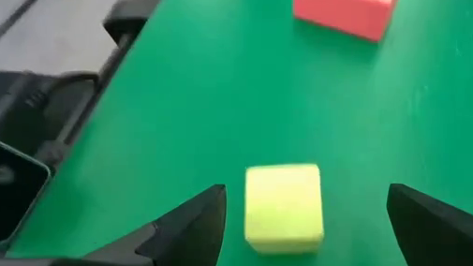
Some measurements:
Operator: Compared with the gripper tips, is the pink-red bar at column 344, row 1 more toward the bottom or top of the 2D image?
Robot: Top.
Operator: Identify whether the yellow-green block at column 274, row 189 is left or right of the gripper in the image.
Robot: Left.
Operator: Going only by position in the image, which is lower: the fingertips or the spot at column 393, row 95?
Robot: The fingertips.
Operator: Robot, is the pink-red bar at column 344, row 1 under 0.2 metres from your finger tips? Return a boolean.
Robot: True
